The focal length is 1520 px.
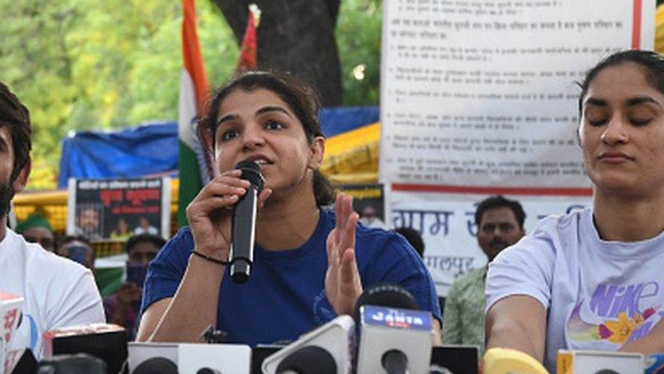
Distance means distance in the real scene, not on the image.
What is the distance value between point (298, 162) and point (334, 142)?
7.37 m

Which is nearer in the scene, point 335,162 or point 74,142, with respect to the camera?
point 335,162

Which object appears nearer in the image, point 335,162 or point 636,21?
point 636,21

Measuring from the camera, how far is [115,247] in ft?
38.7

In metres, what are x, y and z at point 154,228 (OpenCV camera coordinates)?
(-1.34, 0.31, 11.43)

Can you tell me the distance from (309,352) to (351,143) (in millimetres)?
8415

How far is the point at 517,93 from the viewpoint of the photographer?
854 cm

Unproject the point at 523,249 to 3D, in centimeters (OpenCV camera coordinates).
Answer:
(50, 16, 403)

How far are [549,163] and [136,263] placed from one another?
278cm

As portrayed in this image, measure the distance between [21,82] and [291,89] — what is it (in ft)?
89.0

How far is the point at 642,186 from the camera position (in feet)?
12.9

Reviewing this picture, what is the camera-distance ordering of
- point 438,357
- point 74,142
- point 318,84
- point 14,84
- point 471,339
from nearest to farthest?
point 438,357 < point 471,339 < point 318,84 < point 74,142 < point 14,84

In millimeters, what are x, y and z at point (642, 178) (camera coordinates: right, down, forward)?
(798, -23, 3935)

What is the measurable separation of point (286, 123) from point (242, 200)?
0.44m

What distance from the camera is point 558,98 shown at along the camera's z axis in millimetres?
8475

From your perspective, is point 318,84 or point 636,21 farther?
point 318,84

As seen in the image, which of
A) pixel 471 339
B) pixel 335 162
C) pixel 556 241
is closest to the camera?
pixel 556 241

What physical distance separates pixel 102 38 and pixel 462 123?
2366cm

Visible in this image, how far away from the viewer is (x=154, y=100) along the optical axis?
29444 millimetres

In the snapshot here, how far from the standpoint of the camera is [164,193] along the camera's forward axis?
1160 cm

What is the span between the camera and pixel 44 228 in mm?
10636

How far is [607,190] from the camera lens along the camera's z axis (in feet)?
13.0

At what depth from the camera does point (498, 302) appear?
12.8 feet
